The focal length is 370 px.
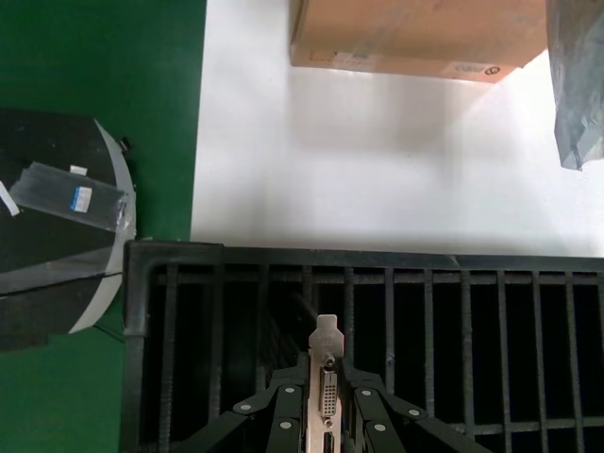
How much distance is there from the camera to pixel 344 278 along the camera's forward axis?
32.3 cm

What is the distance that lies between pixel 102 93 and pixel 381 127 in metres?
0.855

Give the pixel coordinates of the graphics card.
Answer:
(327, 378)

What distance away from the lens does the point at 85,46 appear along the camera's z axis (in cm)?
99.8

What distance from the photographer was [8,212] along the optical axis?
0.743 m

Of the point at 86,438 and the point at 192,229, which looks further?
the point at 86,438

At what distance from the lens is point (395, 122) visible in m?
0.485

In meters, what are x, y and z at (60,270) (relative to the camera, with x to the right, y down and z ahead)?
(-0.501, 0.086, 0.755)

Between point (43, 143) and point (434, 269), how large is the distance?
833 mm

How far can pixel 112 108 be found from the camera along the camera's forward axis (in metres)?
0.990

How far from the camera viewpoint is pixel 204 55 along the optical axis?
1.463 feet

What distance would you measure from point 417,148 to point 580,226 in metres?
0.271

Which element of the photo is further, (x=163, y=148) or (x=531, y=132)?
(x=163, y=148)

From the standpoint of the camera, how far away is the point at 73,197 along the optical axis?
772 millimetres

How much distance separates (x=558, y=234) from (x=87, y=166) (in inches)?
34.71

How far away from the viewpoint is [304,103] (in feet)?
1.521

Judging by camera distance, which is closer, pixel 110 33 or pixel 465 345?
pixel 465 345

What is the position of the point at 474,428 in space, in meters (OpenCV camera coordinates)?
(0.159, 0.187, 0.341)
